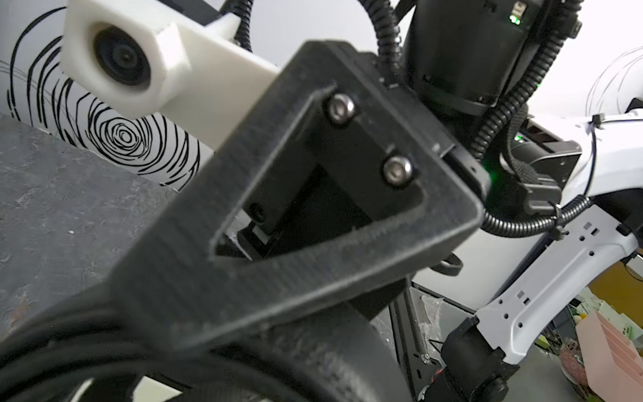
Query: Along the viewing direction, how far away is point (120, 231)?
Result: 0.524 metres
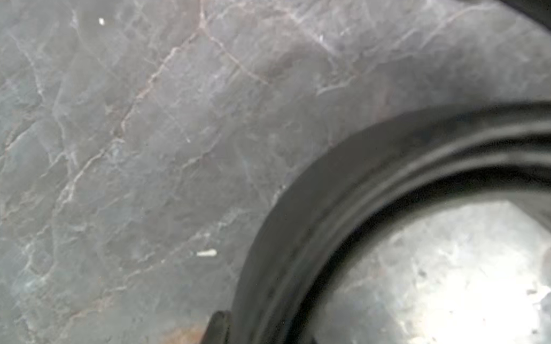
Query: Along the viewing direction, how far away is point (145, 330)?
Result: 0.110 metres
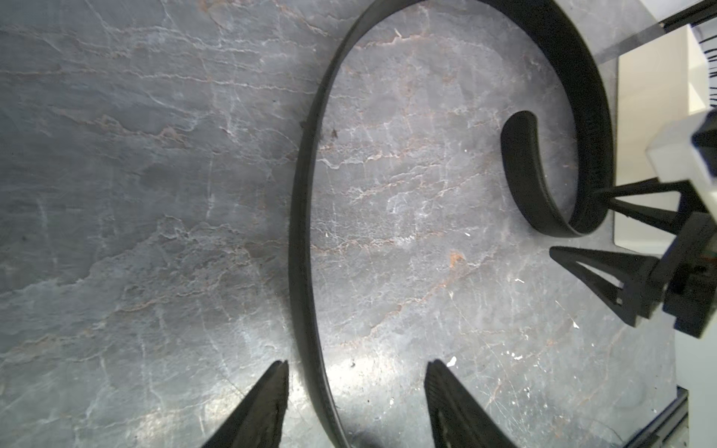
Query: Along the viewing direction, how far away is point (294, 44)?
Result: 0.156 metres
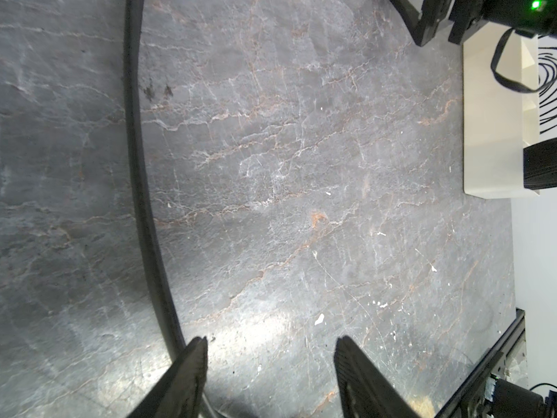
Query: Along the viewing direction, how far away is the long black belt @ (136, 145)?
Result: 0.128 metres
